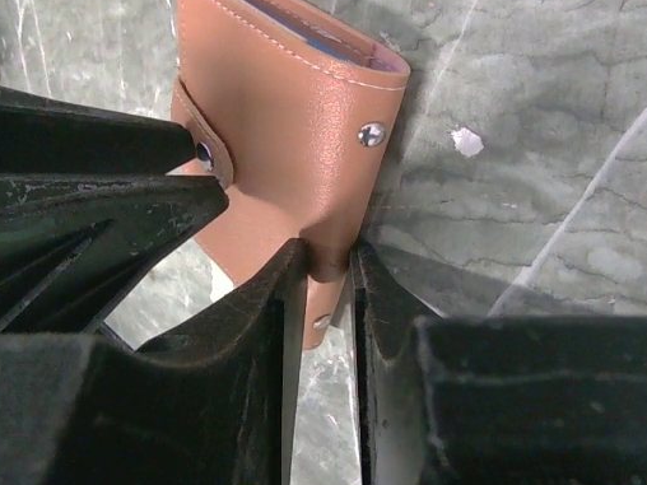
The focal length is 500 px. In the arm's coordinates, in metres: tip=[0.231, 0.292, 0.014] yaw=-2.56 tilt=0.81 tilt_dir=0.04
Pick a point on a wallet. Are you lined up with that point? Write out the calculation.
Wallet: pixel (287, 97)
Where the gripper would land, going straight down: (339, 245)
Gap right in the image ≈ -0.006 m
Gap up in the image ≈ 0.047 m
Image right, in the arm's axes = (cos(yaw), sin(yaw)) = (cos(-2.56), sin(-2.56)) = (-0.836, -0.549)
Image up, in the arm's axes = (-sin(yaw), cos(yaw)) = (0.549, -0.836)
Move = gap right × image right + gap up × image up = -0.006 × (-0.836, -0.549) + 0.047 × (0.549, -0.836) = (0.031, -0.036) m
New position = tip + move = (0.231, 0.292) + (0.031, -0.036) = (0.262, 0.256) m
Distance to move = √(0.031² + (-0.036)²) = 0.048 m
Lined up (within 0.02 m)? 0.048 ≥ 0.02, so no
